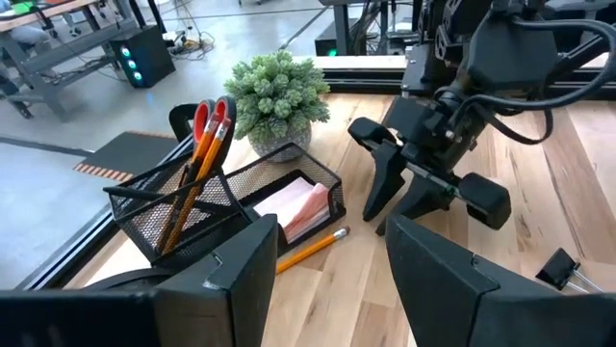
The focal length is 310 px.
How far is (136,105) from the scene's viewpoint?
2.856m

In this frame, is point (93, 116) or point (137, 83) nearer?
point (93, 116)

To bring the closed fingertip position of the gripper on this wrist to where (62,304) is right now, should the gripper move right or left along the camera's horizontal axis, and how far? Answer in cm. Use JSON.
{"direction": "left", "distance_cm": 3.7}

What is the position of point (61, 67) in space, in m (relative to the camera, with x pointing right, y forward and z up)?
(-2.637, 3.268, 1.145)

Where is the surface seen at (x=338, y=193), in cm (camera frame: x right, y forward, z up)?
(3.2, 35.0, -1.9)

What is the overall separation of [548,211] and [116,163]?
7.987 ft

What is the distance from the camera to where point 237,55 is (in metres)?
3.452

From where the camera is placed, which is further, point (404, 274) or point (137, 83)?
point (137, 83)

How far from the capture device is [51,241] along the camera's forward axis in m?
1.682

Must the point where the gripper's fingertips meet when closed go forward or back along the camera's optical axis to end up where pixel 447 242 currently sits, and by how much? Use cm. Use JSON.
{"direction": "back", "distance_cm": 2.8}

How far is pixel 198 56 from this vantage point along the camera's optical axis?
11.860 ft

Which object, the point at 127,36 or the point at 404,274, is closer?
the point at 404,274

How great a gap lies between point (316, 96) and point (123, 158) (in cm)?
222.4

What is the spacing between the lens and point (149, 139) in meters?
2.343

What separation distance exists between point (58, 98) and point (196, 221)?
395.1 cm

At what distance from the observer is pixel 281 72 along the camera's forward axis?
1.289 feet

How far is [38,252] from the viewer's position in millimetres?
1633

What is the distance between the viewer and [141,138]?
236.2 centimetres

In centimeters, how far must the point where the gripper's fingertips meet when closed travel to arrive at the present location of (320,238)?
24.5

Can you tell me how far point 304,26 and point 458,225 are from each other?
12.533ft

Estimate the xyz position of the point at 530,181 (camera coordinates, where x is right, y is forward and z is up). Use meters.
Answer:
(0.260, 0.364, -0.007)

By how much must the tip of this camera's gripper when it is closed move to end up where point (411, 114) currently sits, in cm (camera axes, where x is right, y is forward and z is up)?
(8.7, 18.9, 7.8)

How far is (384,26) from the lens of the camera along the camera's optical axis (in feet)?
8.236

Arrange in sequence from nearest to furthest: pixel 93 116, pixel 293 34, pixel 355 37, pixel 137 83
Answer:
pixel 355 37 → pixel 93 116 → pixel 137 83 → pixel 293 34

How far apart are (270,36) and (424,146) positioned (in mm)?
3851

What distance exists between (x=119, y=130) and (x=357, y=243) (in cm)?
274.3

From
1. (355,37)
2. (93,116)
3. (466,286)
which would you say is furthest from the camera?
(93,116)
